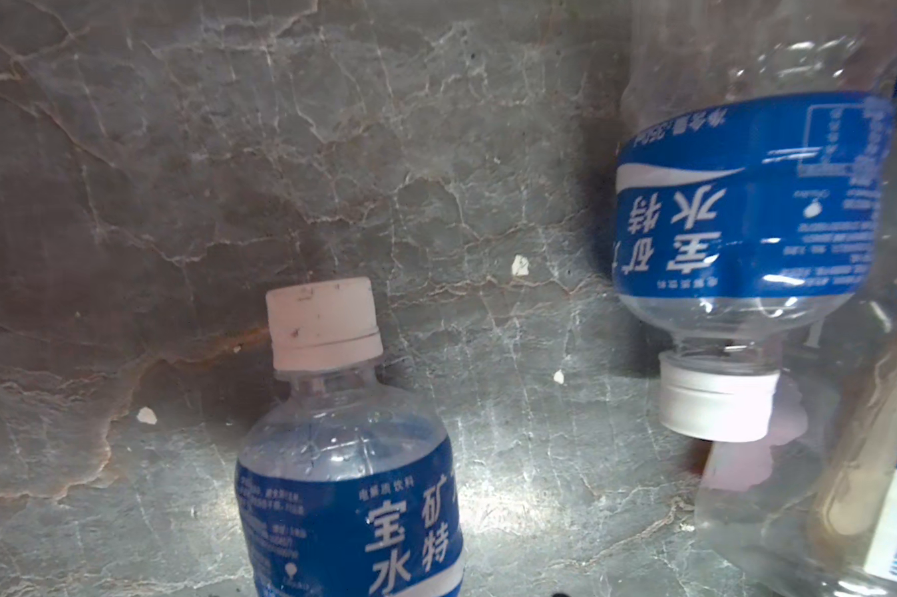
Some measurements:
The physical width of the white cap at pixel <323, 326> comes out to 2.8 centimetres.
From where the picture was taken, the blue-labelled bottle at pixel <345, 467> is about 10.8 centimetres away.
